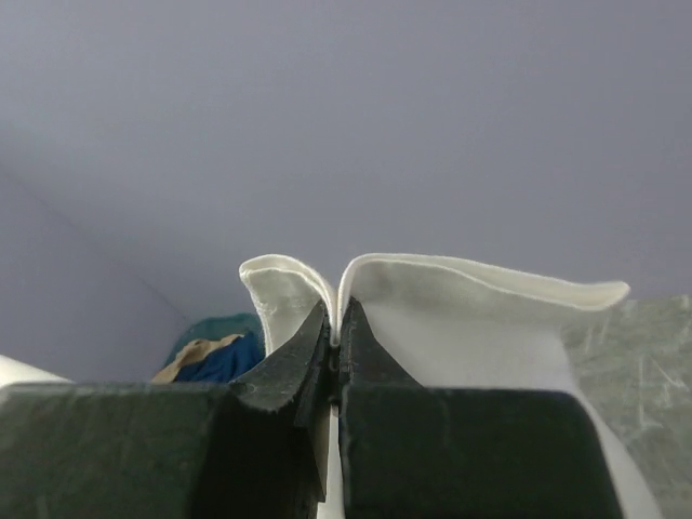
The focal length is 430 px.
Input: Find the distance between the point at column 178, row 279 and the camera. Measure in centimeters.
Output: 91.0 cm
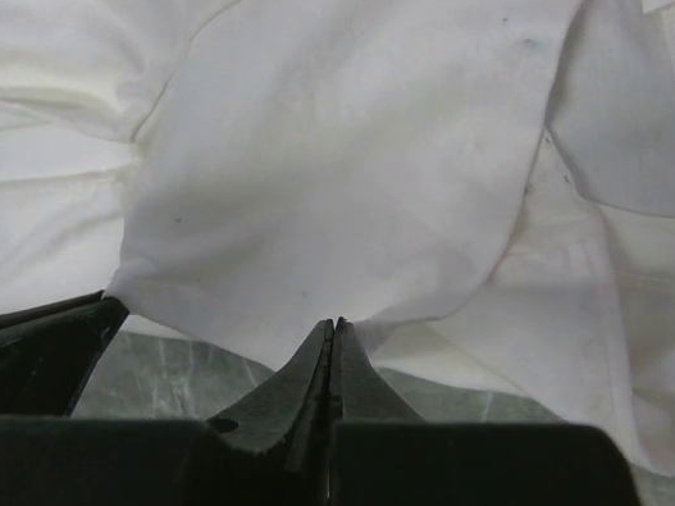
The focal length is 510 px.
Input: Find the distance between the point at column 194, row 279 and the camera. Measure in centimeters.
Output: 23.1 cm
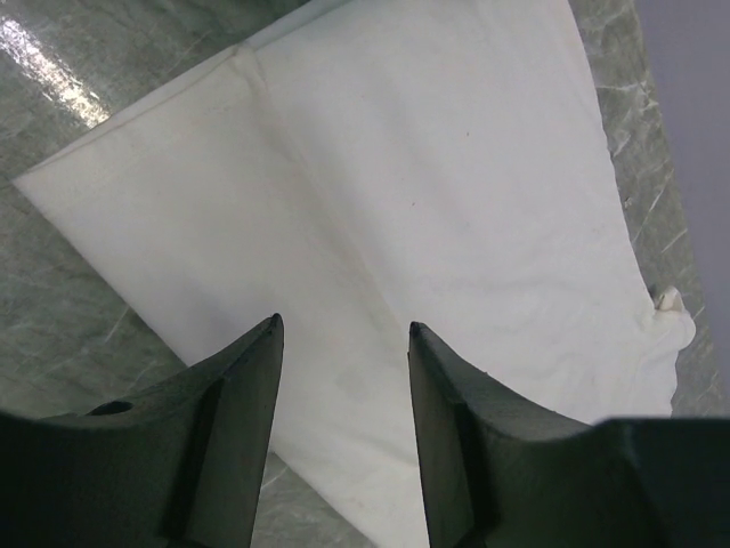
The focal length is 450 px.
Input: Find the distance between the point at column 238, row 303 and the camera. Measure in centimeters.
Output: 24.4 cm
